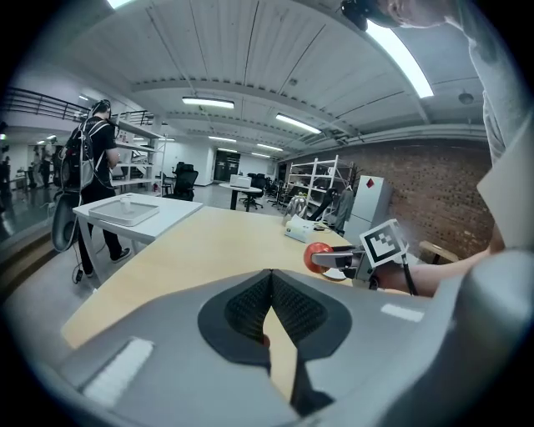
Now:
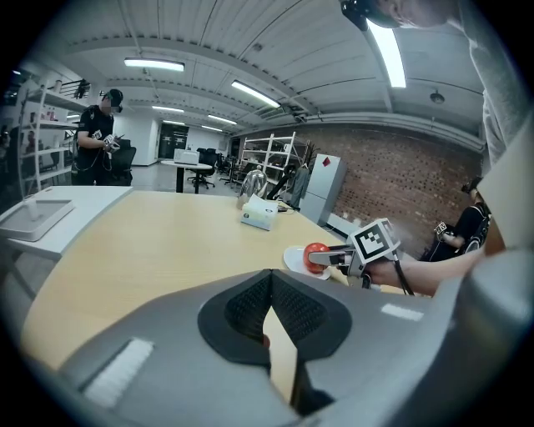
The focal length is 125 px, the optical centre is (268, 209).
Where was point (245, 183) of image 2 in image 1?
[289, 205]
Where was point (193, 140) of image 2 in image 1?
[245, 166]
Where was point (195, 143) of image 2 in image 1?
[246, 169]
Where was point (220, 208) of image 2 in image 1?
[269, 223]
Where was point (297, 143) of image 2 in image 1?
[341, 166]
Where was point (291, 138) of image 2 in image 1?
[334, 161]
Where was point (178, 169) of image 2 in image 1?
[233, 192]
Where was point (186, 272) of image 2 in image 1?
[246, 257]
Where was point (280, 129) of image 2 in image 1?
[324, 153]
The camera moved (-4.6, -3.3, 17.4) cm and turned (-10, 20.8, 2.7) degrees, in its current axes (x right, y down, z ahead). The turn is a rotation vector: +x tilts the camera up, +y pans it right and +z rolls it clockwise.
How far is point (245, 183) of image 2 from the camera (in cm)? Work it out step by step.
Match in image 1: (289, 205)
Lens distortion: small
With the camera's turn undone = (289, 205) rotated by (10, -20.8, -2.7) degrees = (242, 183)
Shift in x = 242 - 245 = -3 px, too small to triangulate
Estimated depth ≈ 62.7 cm
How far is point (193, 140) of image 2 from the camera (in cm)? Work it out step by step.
Match in image 1: (245, 166)
Lens distortion: too large to triangulate
Estimated depth ≈ 513.6 cm
